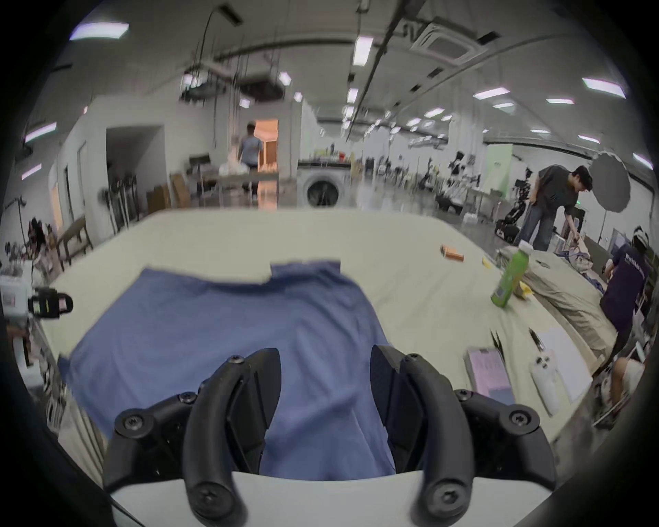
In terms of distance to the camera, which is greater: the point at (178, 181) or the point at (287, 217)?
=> the point at (178, 181)
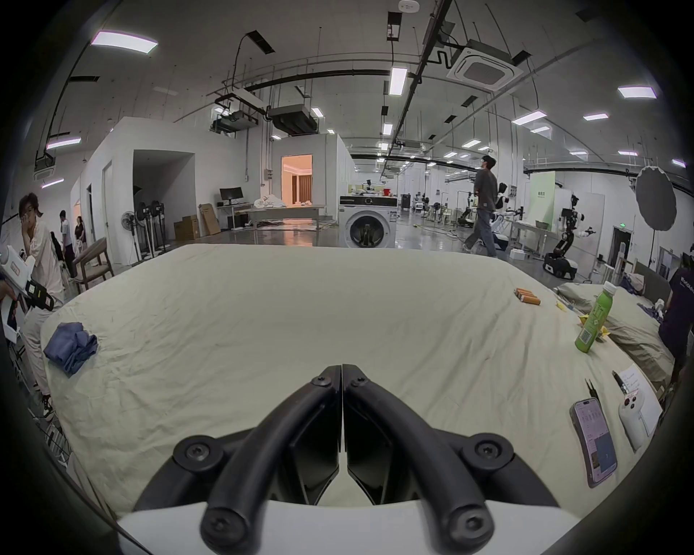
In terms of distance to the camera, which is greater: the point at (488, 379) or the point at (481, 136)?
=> the point at (481, 136)
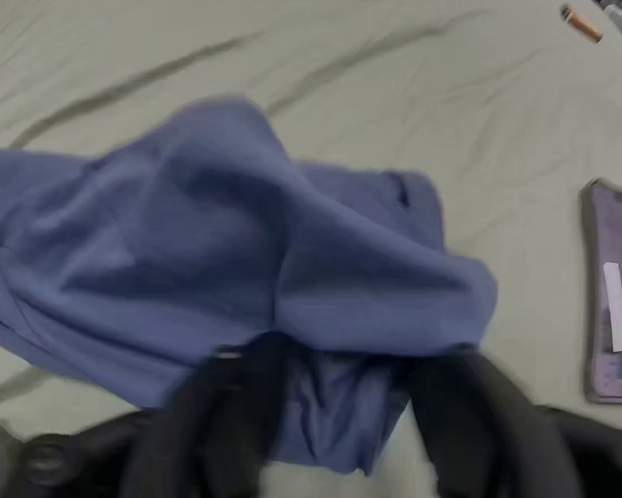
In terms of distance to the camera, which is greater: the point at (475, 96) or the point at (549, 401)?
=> the point at (475, 96)
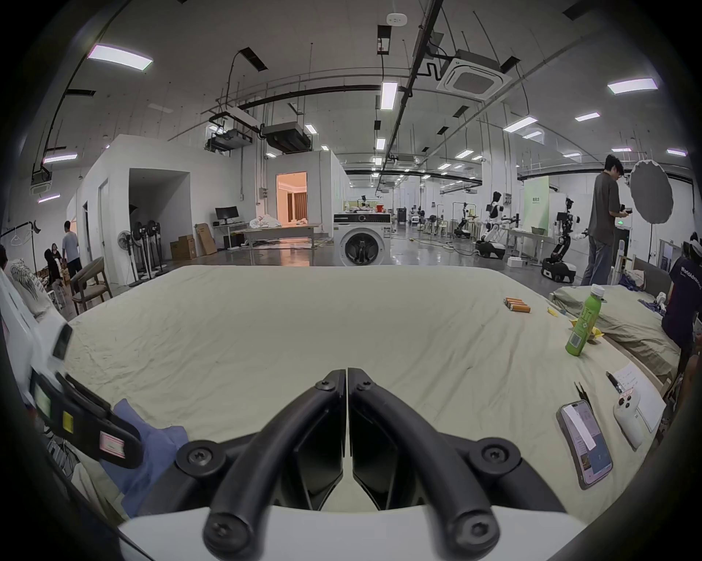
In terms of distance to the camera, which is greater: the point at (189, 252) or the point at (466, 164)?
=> the point at (466, 164)
